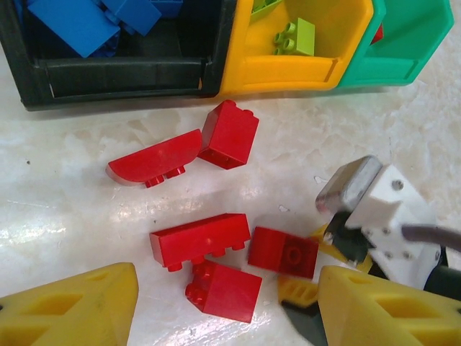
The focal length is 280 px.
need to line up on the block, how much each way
right: 0.1 inches, then up: 0.3 inches
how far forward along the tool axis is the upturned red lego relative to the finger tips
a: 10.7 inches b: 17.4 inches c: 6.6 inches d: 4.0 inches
d
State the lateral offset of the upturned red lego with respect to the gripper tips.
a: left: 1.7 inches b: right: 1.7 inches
b
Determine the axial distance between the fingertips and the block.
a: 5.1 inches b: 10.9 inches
a
